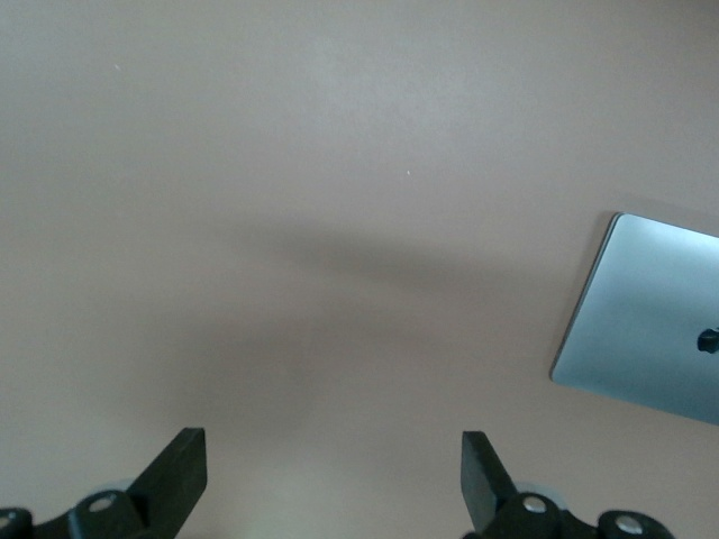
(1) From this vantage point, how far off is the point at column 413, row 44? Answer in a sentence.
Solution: Relative to the camera, the point at column 413, row 44 sits at a depth of 17.2in.
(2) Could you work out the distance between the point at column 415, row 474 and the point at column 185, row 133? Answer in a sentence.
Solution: The point at column 185, row 133 lies at a distance from the point at column 415, row 474 of about 19.5in.
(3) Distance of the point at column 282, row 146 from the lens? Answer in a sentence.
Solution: From where the picture was taken, the point at column 282, row 146 is about 18.4in away.
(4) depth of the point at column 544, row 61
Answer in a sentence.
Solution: The camera is separated from the point at column 544, row 61 by 17.1in.
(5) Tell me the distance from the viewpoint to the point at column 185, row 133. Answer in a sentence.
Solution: In camera coordinates, the point at column 185, row 133 has a depth of 18.5in.
